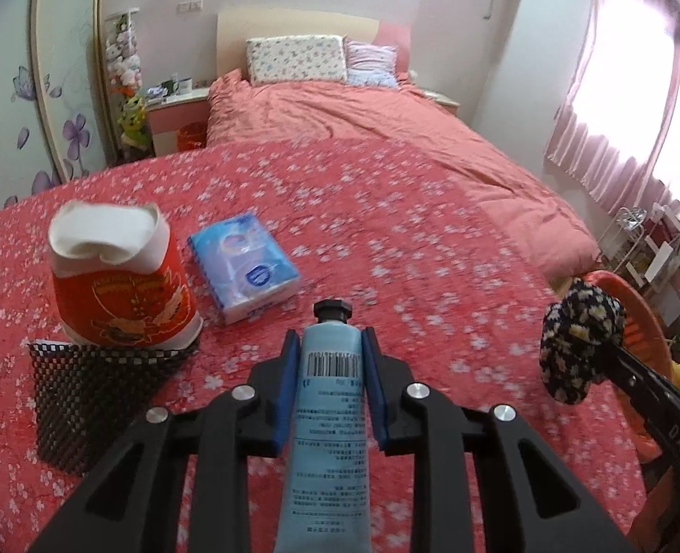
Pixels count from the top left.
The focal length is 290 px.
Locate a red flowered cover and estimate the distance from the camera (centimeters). column 380, row 226, 24.7 cm
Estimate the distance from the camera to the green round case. Not in frame
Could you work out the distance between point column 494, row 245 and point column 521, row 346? 11.3 cm
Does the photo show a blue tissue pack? Yes
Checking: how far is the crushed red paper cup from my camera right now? 8.8 cm
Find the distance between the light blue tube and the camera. 9.0 cm
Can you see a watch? No
